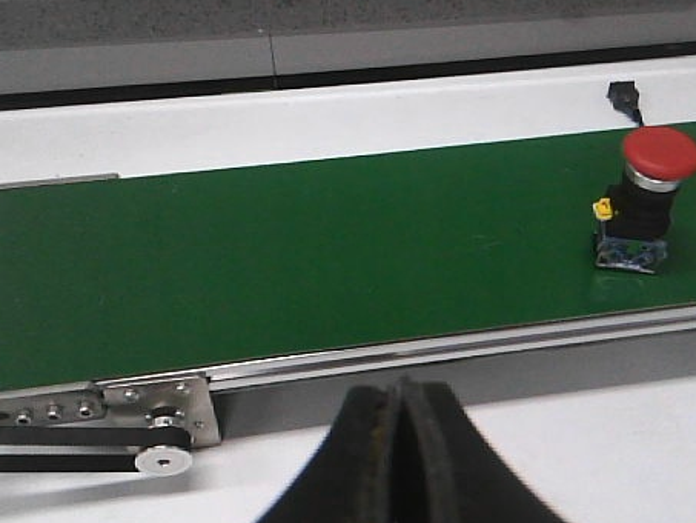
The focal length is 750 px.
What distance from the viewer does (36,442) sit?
14.32 inches

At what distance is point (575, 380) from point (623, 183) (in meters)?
0.126

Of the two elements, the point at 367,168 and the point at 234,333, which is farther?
the point at 367,168

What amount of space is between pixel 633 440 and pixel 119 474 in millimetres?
282

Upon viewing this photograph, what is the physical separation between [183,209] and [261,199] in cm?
4.6

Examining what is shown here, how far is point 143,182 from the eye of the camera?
471 millimetres

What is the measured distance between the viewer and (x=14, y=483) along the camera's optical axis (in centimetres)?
41.5

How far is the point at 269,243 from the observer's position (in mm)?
432

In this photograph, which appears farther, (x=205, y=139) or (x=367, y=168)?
(x=205, y=139)

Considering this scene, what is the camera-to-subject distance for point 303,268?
0.418m

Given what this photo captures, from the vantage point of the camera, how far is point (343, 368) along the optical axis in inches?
15.29

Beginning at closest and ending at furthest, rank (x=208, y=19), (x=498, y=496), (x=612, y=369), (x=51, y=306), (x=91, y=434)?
(x=498, y=496)
(x=91, y=434)
(x=51, y=306)
(x=612, y=369)
(x=208, y=19)

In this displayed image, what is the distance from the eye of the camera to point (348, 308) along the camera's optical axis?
0.397 metres

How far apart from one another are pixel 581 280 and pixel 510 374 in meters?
0.079

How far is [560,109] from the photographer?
0.618m

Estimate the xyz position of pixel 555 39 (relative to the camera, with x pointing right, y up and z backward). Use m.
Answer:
(0.179, 0.192, -0.644)

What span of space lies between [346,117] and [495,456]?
0.547 m

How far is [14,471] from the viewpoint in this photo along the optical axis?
1.249 feet

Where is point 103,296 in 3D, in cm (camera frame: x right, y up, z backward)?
(-12.9, -1.8, -41.1)

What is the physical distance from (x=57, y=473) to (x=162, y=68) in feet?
1.131

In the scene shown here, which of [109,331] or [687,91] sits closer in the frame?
[109,331]

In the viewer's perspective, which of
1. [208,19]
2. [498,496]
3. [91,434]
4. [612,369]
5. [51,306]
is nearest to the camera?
[498,496]

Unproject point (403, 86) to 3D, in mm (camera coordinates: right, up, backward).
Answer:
(48, 150, -646)
